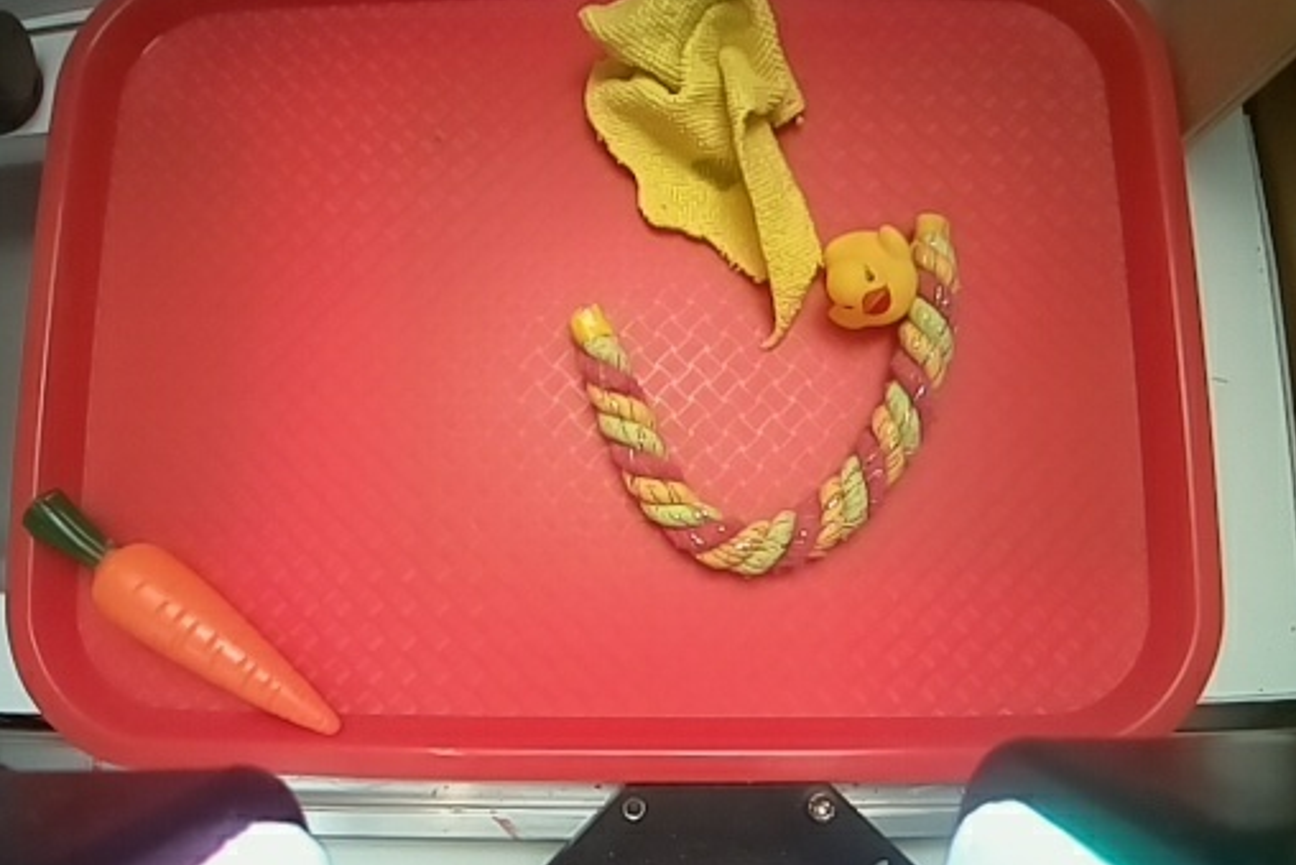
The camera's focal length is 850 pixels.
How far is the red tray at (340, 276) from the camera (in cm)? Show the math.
Real size ≈ 42.1 cm
Edges: (26, 354), (1200, 354)
Apparent size = 1200 - 26 = 1174 px
Distance from the camera = focal length · real size / apparent size = 850 · 42.1 / 1174 = 30.5 cm
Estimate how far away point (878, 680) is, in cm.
28.7
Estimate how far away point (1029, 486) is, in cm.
29.2
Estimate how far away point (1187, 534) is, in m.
0.277
